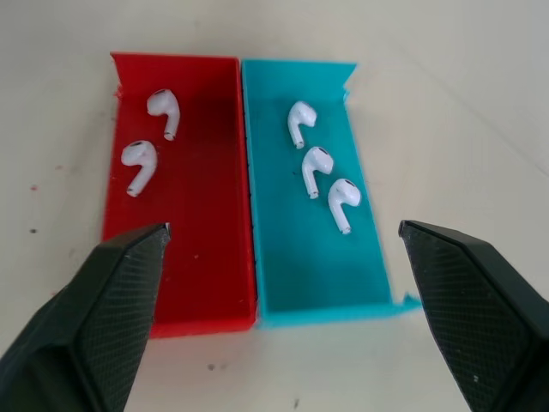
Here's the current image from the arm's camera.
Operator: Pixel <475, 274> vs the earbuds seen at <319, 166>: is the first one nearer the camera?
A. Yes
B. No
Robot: A
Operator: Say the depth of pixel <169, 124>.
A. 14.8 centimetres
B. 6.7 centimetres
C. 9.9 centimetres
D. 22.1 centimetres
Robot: D
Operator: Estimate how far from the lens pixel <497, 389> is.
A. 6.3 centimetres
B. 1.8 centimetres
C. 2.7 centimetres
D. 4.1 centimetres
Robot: A
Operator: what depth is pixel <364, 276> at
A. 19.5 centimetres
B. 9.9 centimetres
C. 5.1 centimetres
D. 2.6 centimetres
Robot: A
